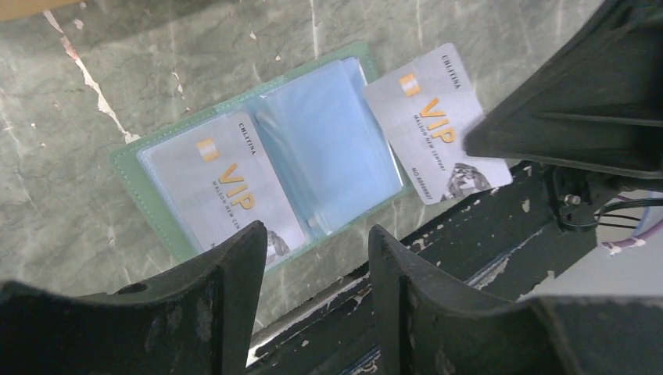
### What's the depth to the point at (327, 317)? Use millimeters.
235 millimeters

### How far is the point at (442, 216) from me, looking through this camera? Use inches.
10.3 inches

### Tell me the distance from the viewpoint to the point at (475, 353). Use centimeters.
4.9 centimeters

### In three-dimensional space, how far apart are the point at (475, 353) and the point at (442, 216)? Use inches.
8.7 inches

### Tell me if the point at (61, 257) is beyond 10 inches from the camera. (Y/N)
N

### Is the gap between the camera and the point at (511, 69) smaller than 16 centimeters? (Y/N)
N

